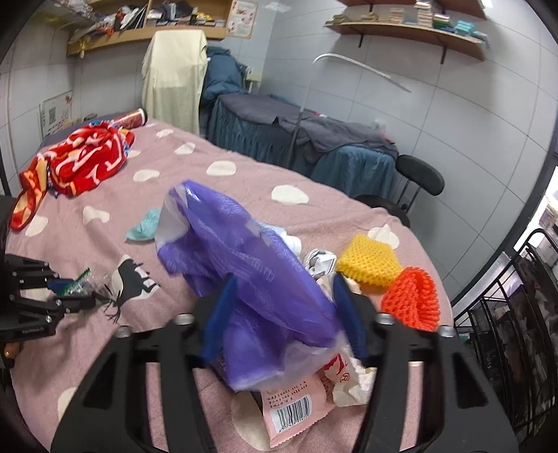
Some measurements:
Which is nearest the camera out of the point at (x=272, y=345) and the stool at (x=419, y=179)?
Answer: It's the point at (x=272, y=345).
In terms of distance to the camera, which is greater: the pink barcode packet at (x=293, y=409) or the point at (x=198, y=79)?
Answer: the point at (x=198, y=79)
distance from camera to the purple plastic bag at (x=251, y=278)?
Answer: About 115 millimeters.
Which is farther from the spot the photo was taken from, the point at (x=454, y=149) or the point at (x=335, y=44)?
Answer: Looks like the point at (x=335, y=44).
What depth does the camera see the point at (x=167, y=234) at?
Answer: 161 millimeters or so.
how far away is the point at (x=310, y=166) from the camera in this shot
Answer: Roughly 893 millimeters from the viewpoint.
